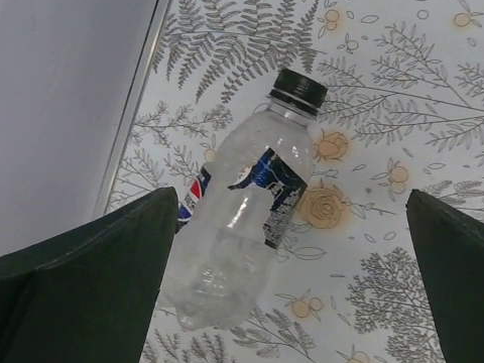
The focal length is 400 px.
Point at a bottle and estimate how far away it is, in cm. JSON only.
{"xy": [236, 211], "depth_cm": 20.7}
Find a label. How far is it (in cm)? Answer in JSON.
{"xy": [269, 173], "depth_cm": 20.6}
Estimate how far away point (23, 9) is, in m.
0.250
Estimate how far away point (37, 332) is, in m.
0.071
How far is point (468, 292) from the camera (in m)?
0.100
